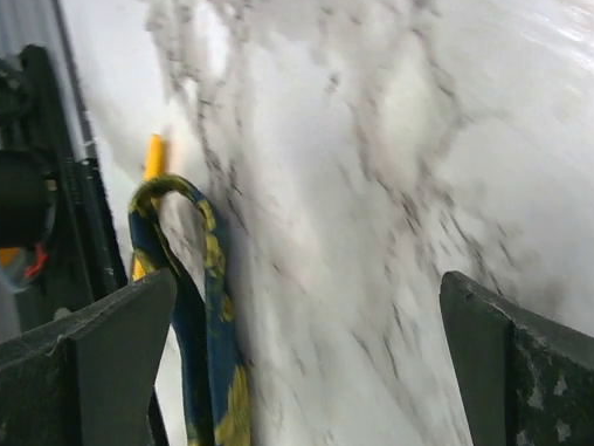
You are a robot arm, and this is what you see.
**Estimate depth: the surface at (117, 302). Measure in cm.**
11.6

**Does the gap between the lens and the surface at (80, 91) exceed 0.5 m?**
no

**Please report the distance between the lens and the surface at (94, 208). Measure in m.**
0.289

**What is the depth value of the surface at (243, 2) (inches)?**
8.4

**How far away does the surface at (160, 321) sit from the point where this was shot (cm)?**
14.0

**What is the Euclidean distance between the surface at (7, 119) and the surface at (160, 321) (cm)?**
25.0

